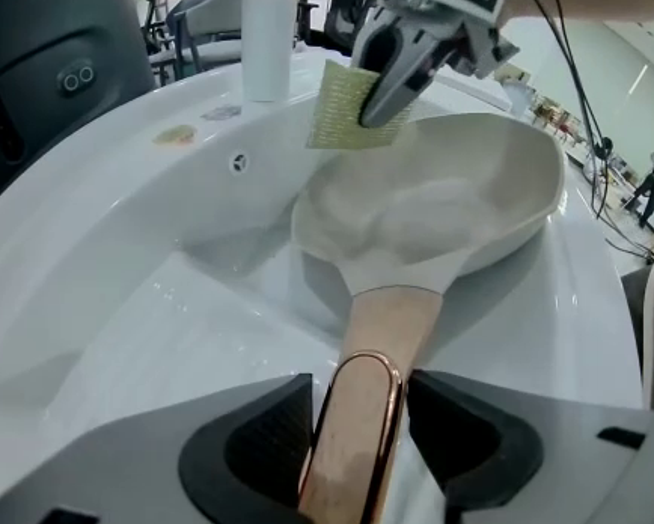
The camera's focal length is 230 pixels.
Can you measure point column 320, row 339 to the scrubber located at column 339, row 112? They're about 7.6 in apart.
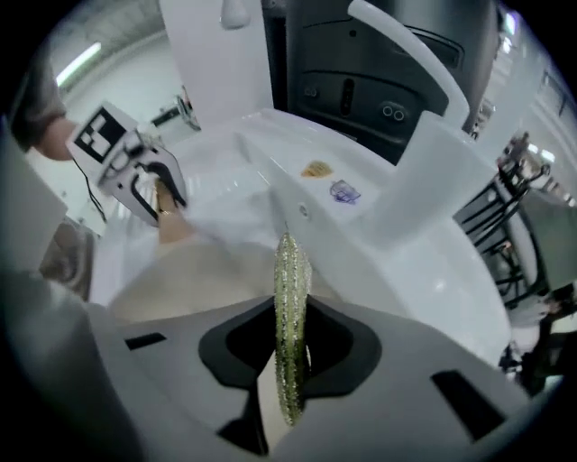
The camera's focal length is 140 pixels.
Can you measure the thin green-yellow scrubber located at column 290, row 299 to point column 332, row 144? They're about 8.6 in apart.
